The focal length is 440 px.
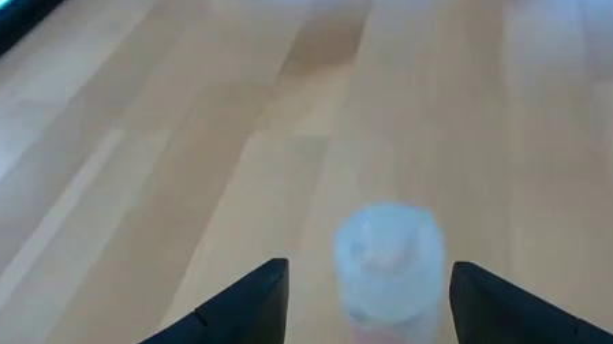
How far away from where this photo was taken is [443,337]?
0.530ft

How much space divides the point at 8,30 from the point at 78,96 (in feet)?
0.426

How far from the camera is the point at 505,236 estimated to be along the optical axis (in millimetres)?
186

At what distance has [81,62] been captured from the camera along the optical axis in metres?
0.351

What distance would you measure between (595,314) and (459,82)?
150 mm

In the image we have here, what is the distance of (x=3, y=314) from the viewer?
8.08 inches

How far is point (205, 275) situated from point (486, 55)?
21.1 centimetres

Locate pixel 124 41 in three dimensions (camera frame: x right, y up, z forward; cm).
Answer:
(-14.2, 10.2, 36.2)

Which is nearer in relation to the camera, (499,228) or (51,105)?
(499,228)

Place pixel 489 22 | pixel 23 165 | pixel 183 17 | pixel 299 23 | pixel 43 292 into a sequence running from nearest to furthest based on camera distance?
pixel 43 292 → pixel 23 165 → pixel 489 22 → pixel 299 23 → pixel 183 17

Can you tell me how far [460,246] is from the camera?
7.35 inches

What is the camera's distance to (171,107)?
29.2 centimetres

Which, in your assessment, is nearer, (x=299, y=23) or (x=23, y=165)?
(x=23, y=165)

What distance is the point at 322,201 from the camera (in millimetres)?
218

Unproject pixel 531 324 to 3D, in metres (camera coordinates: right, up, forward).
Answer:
(0.036, -0.024, 0.067)

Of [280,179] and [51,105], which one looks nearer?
[280,179]

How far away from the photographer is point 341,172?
0.228 meters

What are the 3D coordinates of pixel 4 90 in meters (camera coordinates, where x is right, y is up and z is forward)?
(-0.222, 0.059, 0.341)

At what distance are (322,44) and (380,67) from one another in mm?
51

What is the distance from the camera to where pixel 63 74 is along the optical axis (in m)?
0.344

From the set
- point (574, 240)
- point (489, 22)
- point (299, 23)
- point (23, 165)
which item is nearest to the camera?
point (574, 240)

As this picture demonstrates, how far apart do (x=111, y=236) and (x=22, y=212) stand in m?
0.063

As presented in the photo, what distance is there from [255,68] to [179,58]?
6.6 centimetres
